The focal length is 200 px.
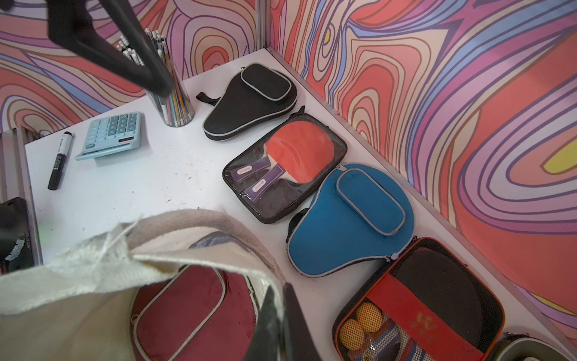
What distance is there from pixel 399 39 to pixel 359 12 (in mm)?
108

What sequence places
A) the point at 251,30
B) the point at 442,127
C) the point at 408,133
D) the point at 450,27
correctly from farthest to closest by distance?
1. the point at 251,30
2. the point at 408,133
3. the point at 442,127
4. the point at 450,27

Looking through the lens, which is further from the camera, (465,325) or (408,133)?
(408,133)

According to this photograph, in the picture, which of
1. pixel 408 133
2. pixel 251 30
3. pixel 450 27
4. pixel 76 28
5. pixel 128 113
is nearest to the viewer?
pixel 76 28

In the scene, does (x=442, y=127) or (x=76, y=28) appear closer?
(x=76, y=28)

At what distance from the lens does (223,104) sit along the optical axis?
538mm

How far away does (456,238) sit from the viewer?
1.482 ft

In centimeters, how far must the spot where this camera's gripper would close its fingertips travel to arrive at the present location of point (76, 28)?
19.9

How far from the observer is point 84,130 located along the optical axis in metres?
0.52

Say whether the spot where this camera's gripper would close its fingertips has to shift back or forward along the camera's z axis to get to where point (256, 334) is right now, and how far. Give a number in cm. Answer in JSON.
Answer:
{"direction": "back", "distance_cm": 2.9}

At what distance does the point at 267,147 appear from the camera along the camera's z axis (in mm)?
493

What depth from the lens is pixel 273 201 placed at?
1.422 ft

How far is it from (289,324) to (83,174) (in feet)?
1.98

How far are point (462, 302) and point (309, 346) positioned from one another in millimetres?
461

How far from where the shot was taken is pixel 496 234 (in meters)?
0.41

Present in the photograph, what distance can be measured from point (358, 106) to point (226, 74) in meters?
0.41

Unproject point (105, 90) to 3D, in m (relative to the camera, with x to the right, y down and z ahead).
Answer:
(-0.484, -0.233, 0.563)

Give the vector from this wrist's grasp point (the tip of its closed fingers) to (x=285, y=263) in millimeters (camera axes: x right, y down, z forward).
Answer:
(13, 103, 304)

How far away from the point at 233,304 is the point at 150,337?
0.400 feet

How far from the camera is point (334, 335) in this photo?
0.34 m

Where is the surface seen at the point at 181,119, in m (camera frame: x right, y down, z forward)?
(-0.254, -0.146, 0.526)

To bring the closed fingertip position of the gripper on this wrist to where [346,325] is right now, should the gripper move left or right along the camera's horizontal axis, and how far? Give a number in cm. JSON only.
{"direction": "right", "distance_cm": 11.3}

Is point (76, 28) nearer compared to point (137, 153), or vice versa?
point (76, 28)

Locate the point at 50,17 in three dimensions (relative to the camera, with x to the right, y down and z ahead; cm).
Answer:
(-14.2, -9.4, 12.5)

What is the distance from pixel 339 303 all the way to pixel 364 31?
0.53 metres

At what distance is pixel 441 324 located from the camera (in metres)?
0.34

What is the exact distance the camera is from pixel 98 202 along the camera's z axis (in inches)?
17.07
